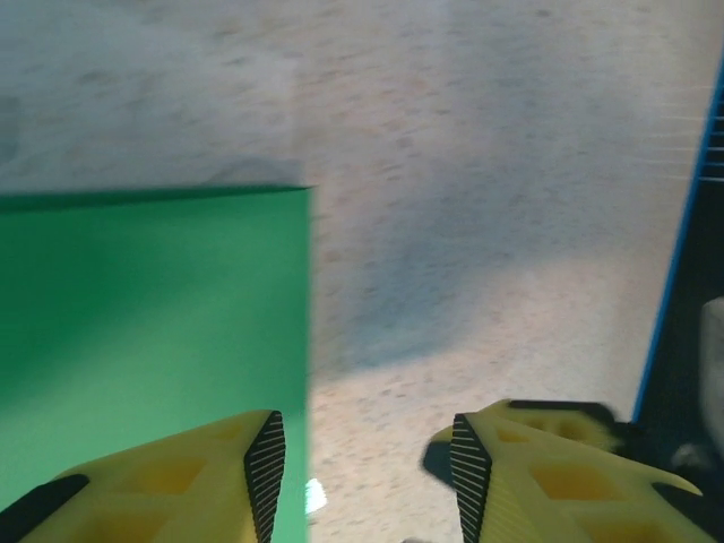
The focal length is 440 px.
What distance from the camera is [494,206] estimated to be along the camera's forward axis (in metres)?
0.236

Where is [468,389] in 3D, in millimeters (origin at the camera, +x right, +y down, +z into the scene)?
(64, 71, 263)

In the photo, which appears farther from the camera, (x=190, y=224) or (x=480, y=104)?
(x=480, y=104)

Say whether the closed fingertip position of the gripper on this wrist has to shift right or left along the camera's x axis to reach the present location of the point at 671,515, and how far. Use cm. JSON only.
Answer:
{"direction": "right", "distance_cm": 3.8}

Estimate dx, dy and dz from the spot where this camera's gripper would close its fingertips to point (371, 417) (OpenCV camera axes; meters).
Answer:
(0.003, 0.034, 0.113)

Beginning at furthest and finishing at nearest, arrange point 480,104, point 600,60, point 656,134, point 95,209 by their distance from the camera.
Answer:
point 656,134
point 600,60
point 480,104
point 95,209

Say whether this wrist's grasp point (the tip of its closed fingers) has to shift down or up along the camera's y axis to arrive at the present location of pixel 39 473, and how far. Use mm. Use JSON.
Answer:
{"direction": "down", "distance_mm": 18}

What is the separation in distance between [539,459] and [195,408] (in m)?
0.107

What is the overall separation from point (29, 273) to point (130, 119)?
45 mm

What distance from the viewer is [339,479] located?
200 mm

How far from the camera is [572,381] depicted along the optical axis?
38.5cm

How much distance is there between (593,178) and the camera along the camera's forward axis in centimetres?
31.6

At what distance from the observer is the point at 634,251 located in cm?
42.2

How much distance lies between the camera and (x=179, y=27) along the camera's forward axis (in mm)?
115

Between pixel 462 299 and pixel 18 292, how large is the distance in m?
0.189

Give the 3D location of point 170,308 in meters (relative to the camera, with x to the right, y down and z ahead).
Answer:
(-0.054, 0.011, 0.125)

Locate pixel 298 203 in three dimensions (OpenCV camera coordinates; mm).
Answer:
(-21, -23, 146)

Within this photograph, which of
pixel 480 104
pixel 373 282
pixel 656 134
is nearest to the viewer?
pixel 373 282

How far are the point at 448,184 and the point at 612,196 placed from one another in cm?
21.7

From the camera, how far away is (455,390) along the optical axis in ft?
0.825

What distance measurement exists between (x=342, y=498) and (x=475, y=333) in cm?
11.3

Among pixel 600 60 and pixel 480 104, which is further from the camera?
pixel 600 60

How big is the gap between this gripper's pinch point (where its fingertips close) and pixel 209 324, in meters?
0.066

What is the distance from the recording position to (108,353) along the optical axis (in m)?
0.116

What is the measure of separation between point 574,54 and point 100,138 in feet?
0.854

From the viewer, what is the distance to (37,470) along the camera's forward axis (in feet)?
0.371
